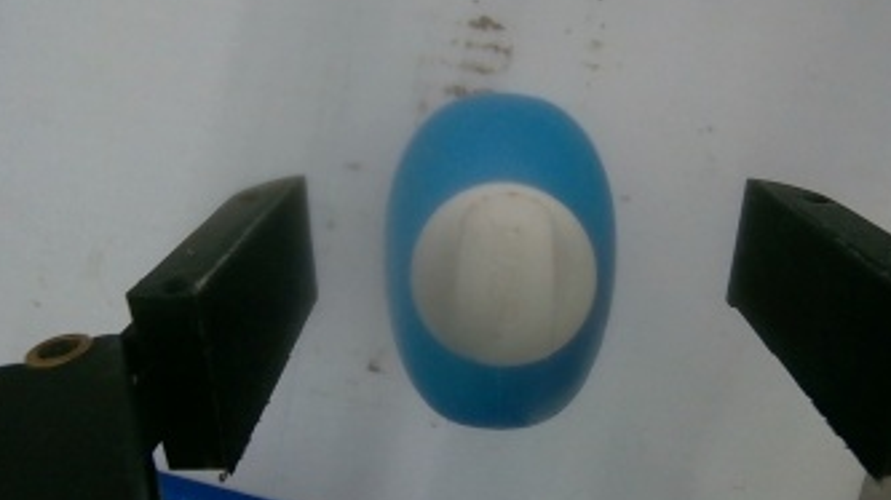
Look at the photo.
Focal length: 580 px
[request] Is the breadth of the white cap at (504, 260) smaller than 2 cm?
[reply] No.
